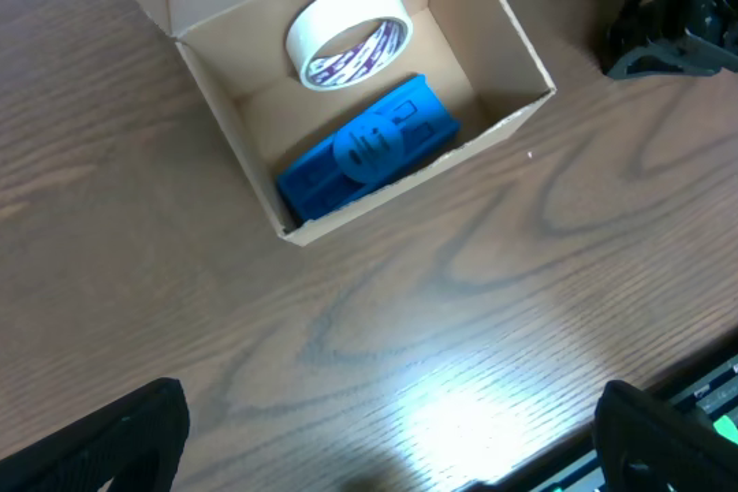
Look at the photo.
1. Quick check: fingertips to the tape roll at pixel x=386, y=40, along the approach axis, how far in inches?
11.4 in
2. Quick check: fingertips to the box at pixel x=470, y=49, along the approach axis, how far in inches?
12.2 in
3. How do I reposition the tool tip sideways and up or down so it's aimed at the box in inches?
2.6 in right / 2.3 in up
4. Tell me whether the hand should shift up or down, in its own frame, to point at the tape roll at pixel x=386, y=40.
up
